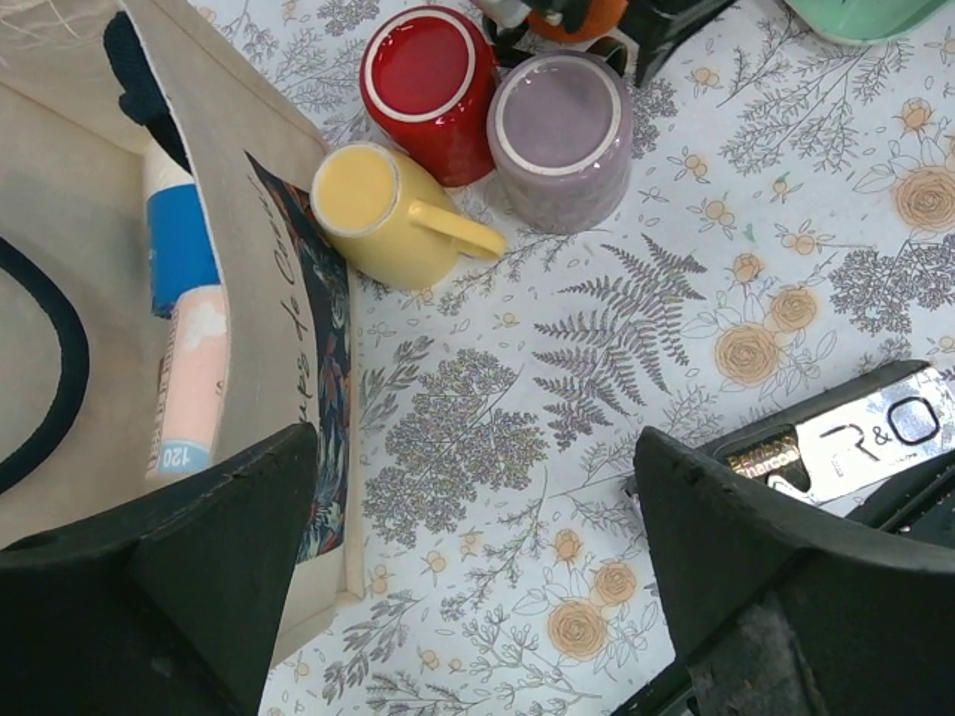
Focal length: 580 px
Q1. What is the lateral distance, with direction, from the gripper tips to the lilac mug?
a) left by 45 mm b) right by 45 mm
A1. b

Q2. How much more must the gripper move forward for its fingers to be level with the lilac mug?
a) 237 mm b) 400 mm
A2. a

